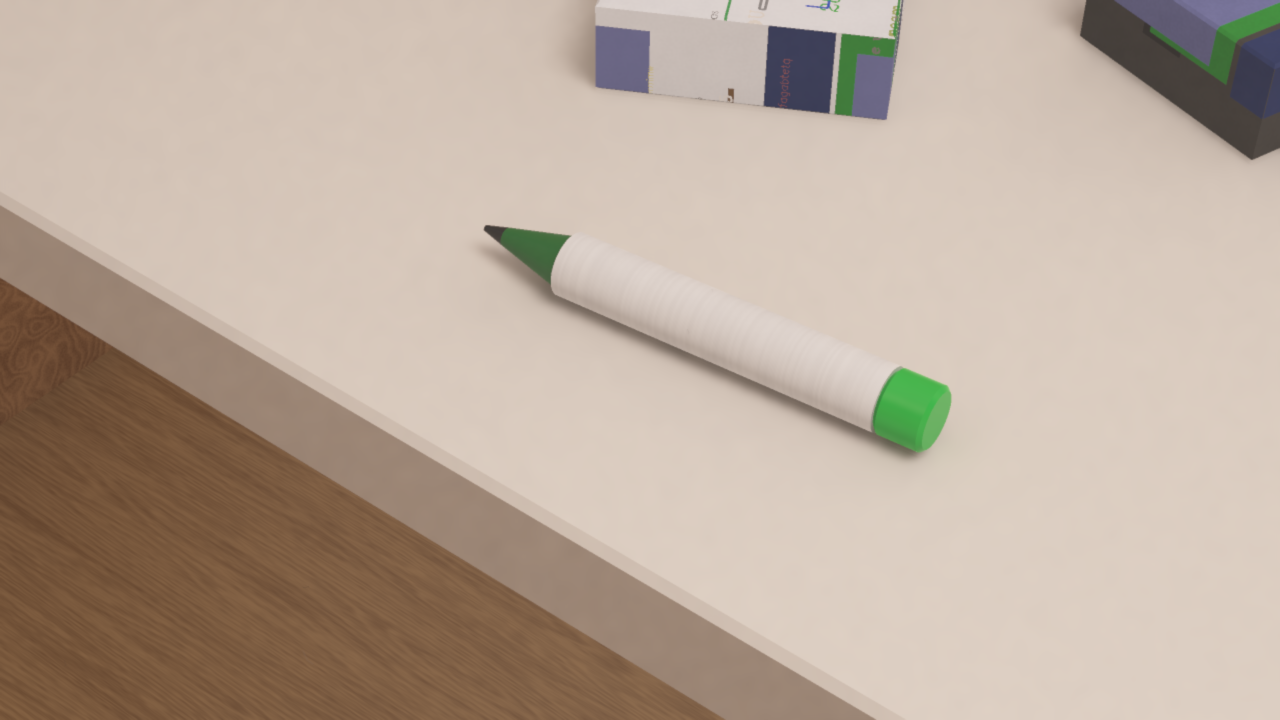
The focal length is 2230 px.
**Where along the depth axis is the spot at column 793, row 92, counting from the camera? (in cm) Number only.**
54.9

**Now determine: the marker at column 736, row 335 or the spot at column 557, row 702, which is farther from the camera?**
spot at column 557, row 702

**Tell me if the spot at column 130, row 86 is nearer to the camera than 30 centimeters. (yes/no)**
No

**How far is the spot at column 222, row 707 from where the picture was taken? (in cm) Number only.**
126.6

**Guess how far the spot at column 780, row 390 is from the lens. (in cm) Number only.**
47.1

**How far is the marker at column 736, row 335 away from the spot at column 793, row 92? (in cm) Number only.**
10.1

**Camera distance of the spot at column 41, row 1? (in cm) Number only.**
58.6

